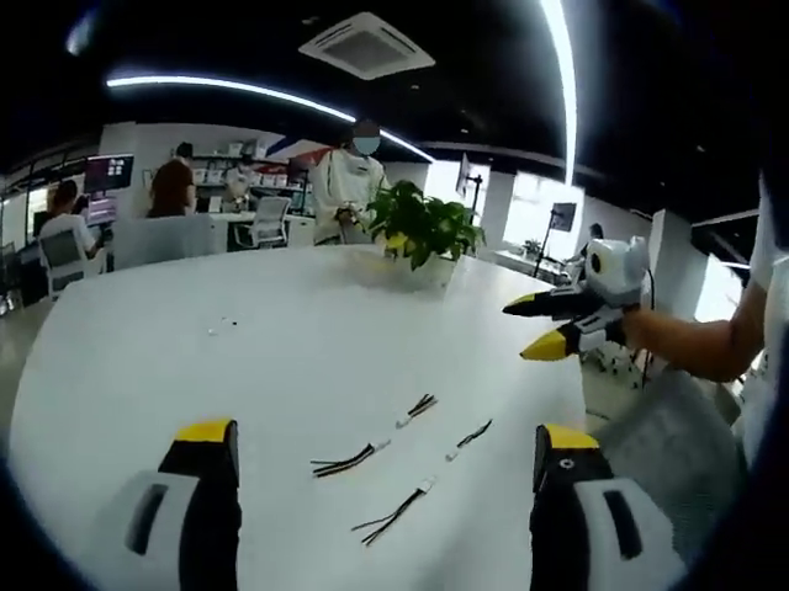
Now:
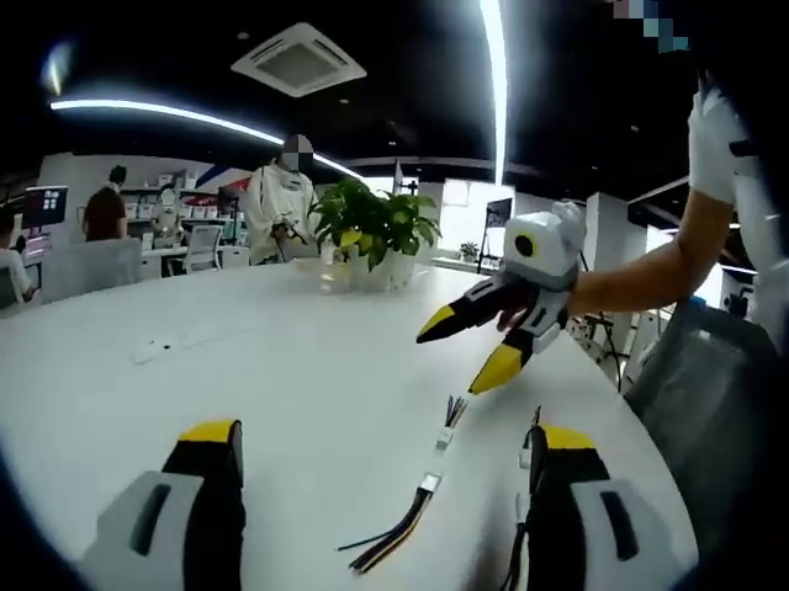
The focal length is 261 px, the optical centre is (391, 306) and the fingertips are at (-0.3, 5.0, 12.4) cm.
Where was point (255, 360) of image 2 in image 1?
[303, 342]
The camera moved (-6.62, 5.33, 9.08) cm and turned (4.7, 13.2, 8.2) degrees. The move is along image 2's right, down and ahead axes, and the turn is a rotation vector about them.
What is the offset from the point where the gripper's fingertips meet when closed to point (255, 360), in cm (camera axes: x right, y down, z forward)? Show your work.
Same point in image 1: (303, 342)
Lens distortion: too large to triangulate
Depth ≈ 27.3 cm
Right of the camera ≈ -16.0 cm
Down from the camera ≈ 6.3 cm
Offset = (right, down, depth) − fingertips = (-16.0, 6.3, 27.3) − (-0.3, 5.0, 12.4) = (-15.7, 1.3, 14.9) cm
Would the fingertips close on that exact spot? no
